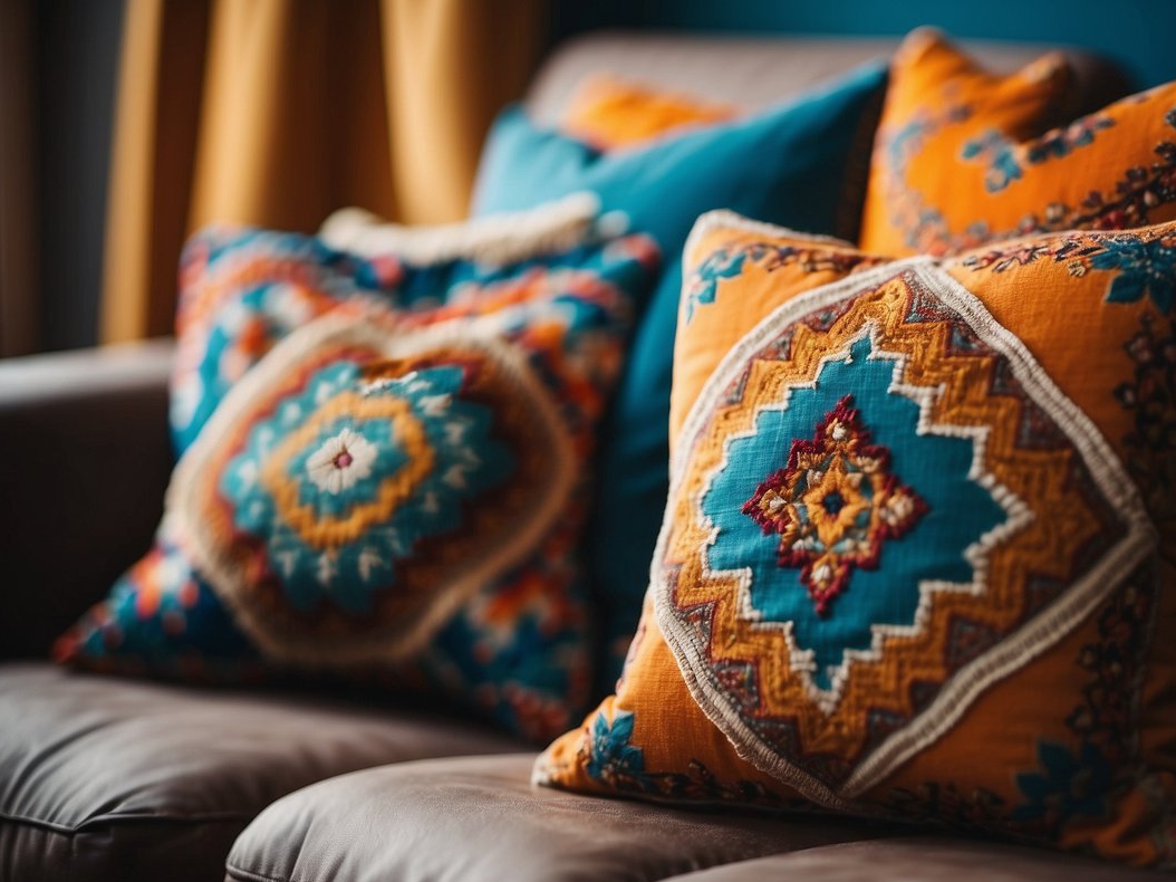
Q: ok so the orange embroidered pillow at <947, 528> and the teal pillow at <668, 205>, which one is further away from the camera in this shot
A: The teal pillow
